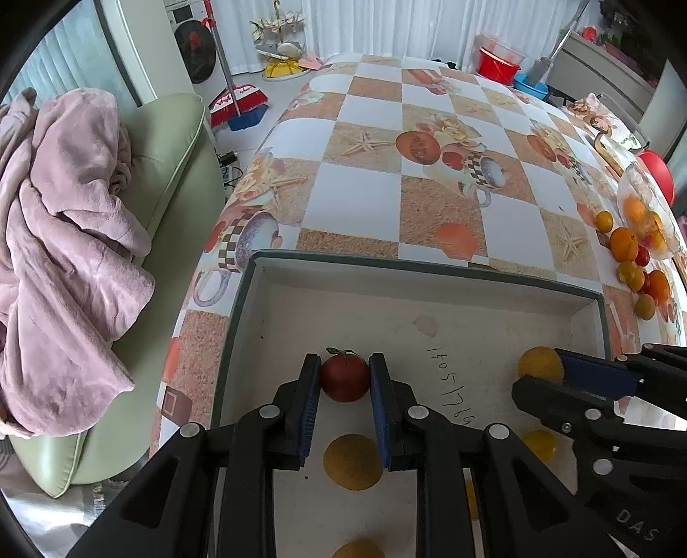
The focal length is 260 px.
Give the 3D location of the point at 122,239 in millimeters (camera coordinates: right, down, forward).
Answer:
(-317, -76, 270)

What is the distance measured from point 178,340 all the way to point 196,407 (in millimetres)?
43

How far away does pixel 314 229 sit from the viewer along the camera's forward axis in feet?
0.537

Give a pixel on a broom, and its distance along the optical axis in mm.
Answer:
[236, 102], 961 mm

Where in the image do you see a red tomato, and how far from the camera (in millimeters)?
(344, 378), 109 millimeters

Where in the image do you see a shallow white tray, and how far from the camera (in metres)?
(429, 268), 0.116 metres

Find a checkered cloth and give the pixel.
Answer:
(365, 201)

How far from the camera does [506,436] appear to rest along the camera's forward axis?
2.39 inches

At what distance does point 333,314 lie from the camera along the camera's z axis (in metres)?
0.139

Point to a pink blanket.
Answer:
(59, 223)

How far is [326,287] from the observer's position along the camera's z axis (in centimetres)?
14.1

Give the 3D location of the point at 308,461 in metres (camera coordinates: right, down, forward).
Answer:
(-0.018, 0.082, 0.110)

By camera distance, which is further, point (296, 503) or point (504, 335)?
point (504, 335)

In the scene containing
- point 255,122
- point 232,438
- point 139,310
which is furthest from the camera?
point 255,122

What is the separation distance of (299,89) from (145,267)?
1533 millimetres

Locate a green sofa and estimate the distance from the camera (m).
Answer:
[171, 142], 0.404 m

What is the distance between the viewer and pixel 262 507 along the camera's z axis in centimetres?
4.3

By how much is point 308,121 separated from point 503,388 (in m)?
0.262

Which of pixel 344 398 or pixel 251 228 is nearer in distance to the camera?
pixel 344 398

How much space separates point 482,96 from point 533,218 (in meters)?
0.237

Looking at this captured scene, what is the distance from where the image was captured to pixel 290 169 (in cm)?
18.3

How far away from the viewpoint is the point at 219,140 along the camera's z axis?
111.2cm

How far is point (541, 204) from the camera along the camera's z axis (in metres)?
0.178
